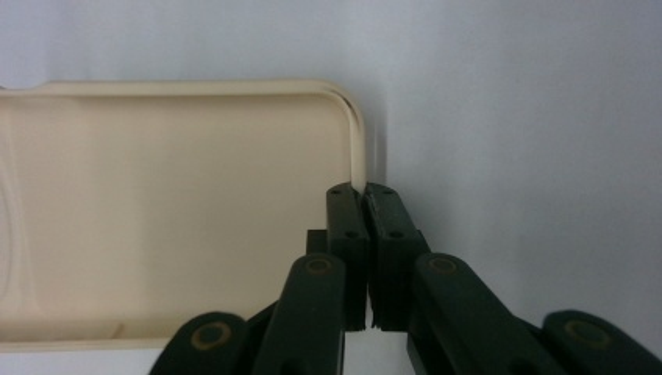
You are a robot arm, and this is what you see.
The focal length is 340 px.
For the spot at pixel [478, 77] versus the case located at [172, 219], closer to the camera is the spot at pixel [478, 77].
Between the spot at pixel [160, 196] and the spot at pixel [491, 116], the lens is nearest to the spot at pixel [491, 116].
The real-world distance between the spot at pixel [491, 116] and the case located at [172, 219] is approximately 4.7 in.
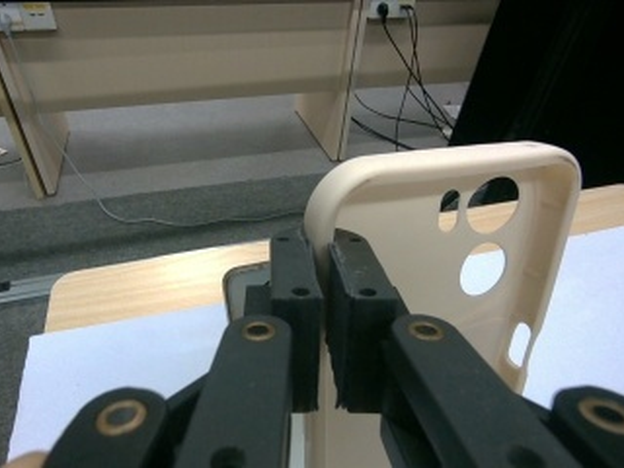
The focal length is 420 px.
For the spot at pixel [242, 182] versus the spot at pixel [14, 324], closer to the camera is the spot at pixel [14, 324].
Between the spot at pixel [104, 123] and the spot at pixel [160, 262], the lens is nearest to the spot at pixel [160, 262].
The real-world distance between the spot at pixel [533, 119] and the spot at pixel [242, 182] is approximately 41.7 in.
